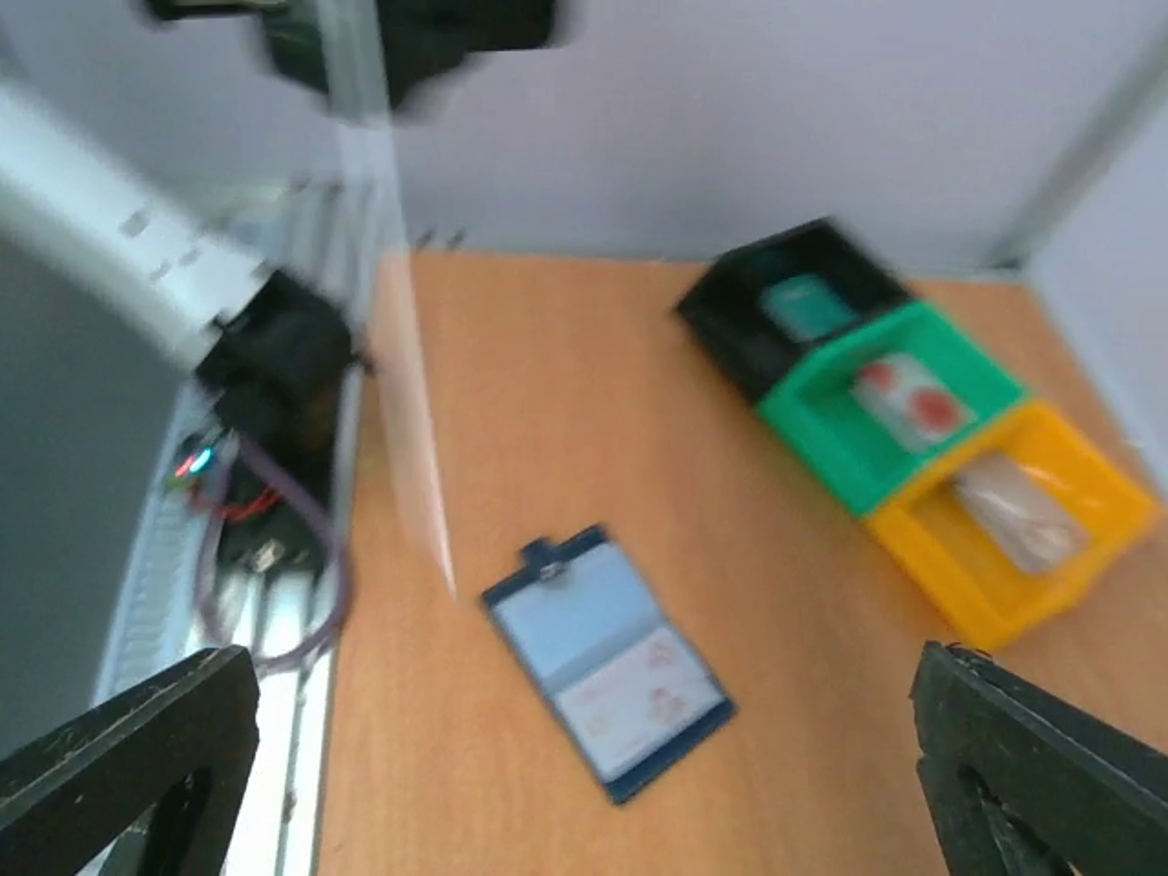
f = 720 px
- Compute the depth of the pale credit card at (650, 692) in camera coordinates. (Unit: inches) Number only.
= 18.1
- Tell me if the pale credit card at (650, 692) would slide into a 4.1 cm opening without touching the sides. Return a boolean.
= False
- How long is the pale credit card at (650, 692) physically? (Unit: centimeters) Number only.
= 9.5
